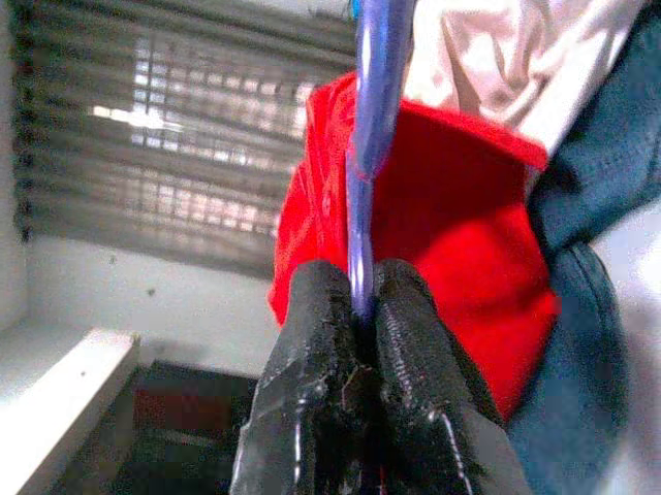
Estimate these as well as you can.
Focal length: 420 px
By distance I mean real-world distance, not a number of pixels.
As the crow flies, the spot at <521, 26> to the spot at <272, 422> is 21.8 centimeters.
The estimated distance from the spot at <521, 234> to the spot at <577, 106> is 7.0 centimeters.
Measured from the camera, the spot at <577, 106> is 21.0 centimeters away.
